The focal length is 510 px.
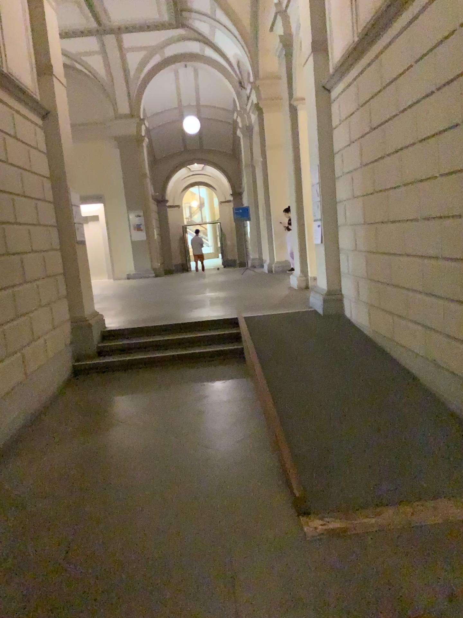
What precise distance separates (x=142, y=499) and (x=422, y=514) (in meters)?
1.52

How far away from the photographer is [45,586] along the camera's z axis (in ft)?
7.55

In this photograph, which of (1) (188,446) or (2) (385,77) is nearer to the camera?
(1) (188,446)

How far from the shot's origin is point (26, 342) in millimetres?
4656

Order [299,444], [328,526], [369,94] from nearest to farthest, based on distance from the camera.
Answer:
1. [328,526]
2. [299,444]
3. [369,94]

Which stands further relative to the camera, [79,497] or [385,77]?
[385,77]

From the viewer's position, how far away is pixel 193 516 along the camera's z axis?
9.00 feet

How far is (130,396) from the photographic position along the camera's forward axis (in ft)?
16.3

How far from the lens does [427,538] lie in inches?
94.0

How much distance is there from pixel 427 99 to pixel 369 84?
137cm

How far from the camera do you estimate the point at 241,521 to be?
2.66 metres

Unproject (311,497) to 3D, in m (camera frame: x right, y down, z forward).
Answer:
(0.43, 1.03, 2.78)

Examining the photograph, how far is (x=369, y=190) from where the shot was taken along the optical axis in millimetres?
4938

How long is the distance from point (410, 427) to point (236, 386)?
189 cm

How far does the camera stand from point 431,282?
3.79 metres

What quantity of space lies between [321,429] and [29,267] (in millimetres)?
3091

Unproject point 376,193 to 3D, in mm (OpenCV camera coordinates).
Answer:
(1329, -1053, 4742)

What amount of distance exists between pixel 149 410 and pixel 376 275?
249 centimetres

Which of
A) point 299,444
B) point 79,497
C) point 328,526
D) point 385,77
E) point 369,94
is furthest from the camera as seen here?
point 369,94

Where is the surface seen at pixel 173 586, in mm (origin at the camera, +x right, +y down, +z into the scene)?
(-253, 1203, 2211)

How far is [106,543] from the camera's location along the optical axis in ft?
8.44

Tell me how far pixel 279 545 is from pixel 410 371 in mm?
2369
